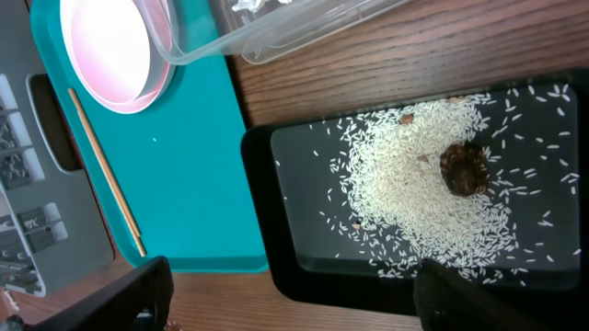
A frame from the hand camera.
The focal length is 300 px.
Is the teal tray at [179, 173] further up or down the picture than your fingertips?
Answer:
up
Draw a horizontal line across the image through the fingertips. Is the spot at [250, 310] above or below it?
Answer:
below
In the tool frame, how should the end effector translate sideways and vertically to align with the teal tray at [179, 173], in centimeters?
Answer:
left 14.9, down 10.0
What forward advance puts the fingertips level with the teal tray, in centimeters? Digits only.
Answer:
27.4
